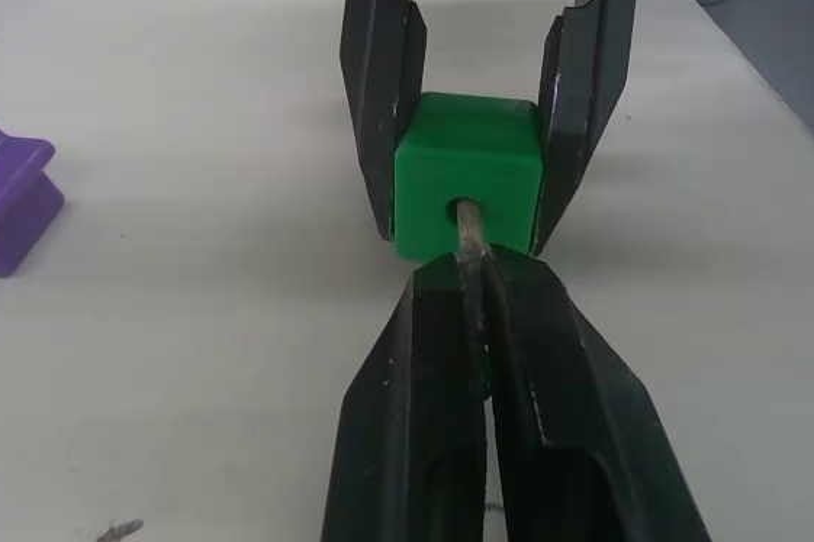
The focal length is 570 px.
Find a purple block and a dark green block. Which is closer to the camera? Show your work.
Purple block: at (7, 199), depth ≈ 13.1 cm
Dark green block: at (472, 148), depth ≈ 11.0 cm
Depths: 11.0 < 13.1
Closer: dark green block
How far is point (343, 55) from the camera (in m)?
0.119
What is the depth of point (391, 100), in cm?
11.5
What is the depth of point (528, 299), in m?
0.075
